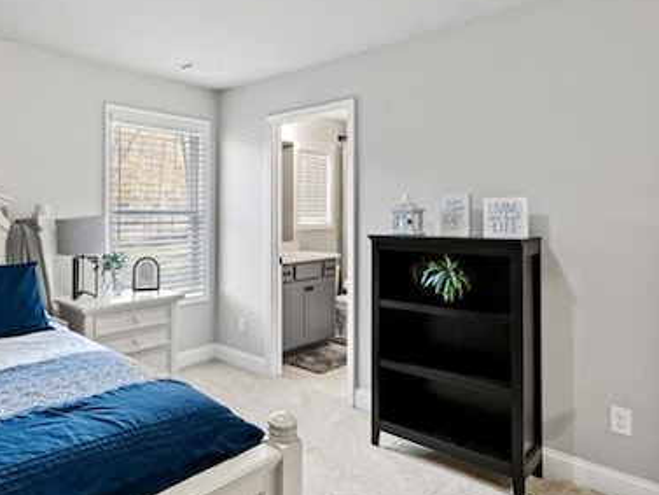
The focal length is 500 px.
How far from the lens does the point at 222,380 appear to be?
3.96m

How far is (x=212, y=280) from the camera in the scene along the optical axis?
4459mm

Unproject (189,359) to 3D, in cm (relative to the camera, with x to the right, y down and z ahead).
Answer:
(-124, 98, 428)

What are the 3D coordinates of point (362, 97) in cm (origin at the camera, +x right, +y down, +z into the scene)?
(21, -105, 352)

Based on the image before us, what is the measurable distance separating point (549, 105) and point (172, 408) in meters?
2.44

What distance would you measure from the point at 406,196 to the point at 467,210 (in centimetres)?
35

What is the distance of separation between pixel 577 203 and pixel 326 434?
1903 mm

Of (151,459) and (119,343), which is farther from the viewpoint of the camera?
(119,343)

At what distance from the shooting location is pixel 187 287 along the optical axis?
4.30 meters

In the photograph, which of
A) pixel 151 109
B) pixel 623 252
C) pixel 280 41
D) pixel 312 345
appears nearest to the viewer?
pixel 623 252

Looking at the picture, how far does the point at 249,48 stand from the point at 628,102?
83.9 inches

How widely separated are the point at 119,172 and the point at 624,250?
3.26m

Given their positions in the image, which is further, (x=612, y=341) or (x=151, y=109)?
(x=151, y=109)

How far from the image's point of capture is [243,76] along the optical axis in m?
3.92

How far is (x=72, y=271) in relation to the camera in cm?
333

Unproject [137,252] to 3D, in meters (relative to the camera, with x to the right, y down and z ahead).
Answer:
(-1.58, 0.04, 3.86)

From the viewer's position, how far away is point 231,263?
437 centimetres

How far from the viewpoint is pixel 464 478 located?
2.78 m

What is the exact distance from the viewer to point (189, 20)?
2.72 m

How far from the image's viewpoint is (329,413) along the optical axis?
3474mm

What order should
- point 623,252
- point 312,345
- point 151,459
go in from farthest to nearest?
point 312,345 > point 623,252 > point 151,459

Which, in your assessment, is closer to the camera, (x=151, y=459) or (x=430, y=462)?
(x=151, y=459)

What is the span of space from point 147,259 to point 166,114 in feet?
4.08
